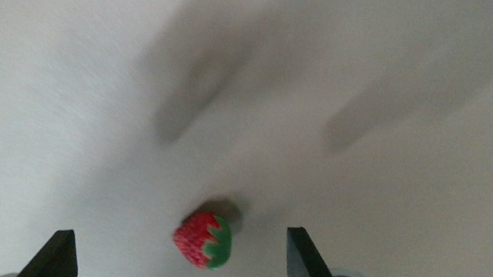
would 60mm of forward travel leave the gripper short of the small red green-topped strawberry
Answer:
no
Is the robot's tool lined up with the small red green-topped strawberry, allowing 10mm of error?
Answer:
no
